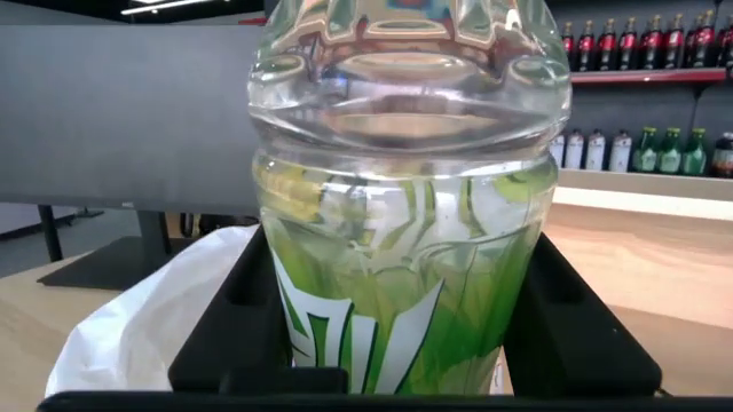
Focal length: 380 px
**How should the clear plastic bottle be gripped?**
Gently, around its sides

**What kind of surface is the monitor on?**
It stands on a light wood-coloured tabletop.

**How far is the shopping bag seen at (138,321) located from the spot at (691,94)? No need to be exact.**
198 cm

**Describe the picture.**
A clear plastic bottle with a green and white label is held close to the camera between black gripper fingers, with a monitor, a white plastic bag and shelves of bottles behind it.

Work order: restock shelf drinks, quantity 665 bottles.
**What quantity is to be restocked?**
The quantity to be restocked is 665 bottles.

